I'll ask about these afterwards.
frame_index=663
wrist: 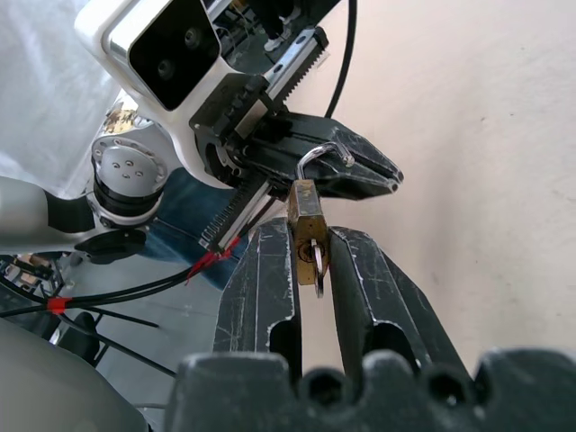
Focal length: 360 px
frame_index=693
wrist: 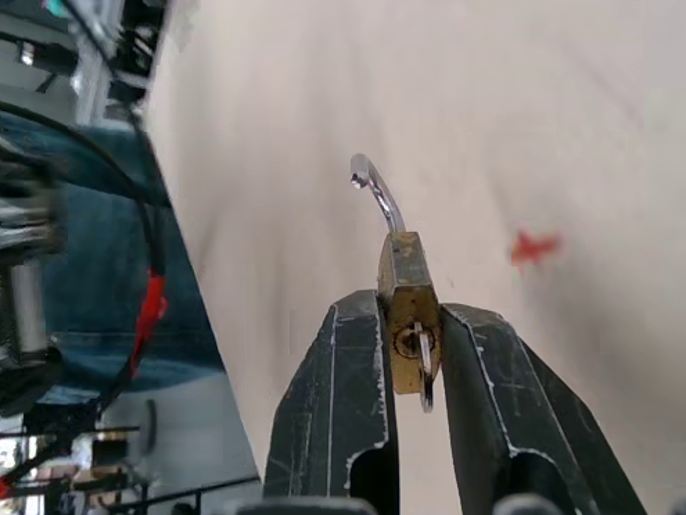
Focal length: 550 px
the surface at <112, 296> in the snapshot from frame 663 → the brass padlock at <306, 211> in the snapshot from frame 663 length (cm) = 25.2
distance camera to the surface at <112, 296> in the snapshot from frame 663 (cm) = 28.7
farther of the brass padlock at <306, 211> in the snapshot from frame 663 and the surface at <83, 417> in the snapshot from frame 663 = surface at <83, 417> in the snapshot from frame 663
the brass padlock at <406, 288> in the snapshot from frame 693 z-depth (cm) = 9.4
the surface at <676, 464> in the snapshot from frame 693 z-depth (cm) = 10.1
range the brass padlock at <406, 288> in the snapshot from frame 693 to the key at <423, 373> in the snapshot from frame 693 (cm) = 1.7
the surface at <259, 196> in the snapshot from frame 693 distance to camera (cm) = 31.0
